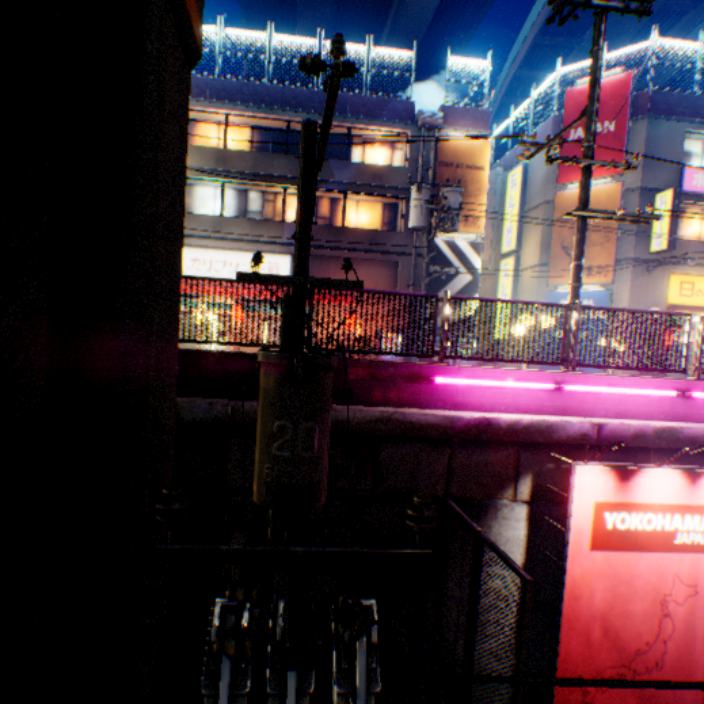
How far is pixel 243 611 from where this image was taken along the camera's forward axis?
1975 mm

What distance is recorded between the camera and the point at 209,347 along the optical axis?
70.5 ft

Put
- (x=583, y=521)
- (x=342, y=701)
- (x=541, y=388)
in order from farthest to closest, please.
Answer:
(x=541, y=388) → (x=583, y=521) → (x=342, y=701)

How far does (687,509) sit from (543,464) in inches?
87.5

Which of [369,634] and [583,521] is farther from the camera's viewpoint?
[583,521]

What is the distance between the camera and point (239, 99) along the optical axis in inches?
776

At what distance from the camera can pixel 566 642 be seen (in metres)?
6.97

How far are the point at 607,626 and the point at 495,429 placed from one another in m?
3.59

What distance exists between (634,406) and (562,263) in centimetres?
1477

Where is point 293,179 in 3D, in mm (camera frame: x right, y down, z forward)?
(-2762, -7866, 20141)

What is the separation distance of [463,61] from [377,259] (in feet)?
32.9

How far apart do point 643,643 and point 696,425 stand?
3738mm

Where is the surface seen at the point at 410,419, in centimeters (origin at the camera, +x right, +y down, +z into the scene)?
(90, 110, 698)

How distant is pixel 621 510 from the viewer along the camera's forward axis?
707 cm

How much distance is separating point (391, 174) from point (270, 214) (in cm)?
600

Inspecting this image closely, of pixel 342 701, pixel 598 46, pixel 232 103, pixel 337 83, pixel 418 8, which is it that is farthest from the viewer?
pixel 418 8

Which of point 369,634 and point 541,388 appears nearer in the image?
point 369,634

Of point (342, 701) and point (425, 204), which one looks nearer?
point (342, 701)

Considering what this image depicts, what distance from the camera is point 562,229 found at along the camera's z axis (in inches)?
839

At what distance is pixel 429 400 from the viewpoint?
7573 mm

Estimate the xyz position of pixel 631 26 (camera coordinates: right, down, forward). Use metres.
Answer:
(17.93, -21.01, 30.44)

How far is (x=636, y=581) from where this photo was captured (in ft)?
23.4

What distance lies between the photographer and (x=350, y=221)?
2162 centimetres
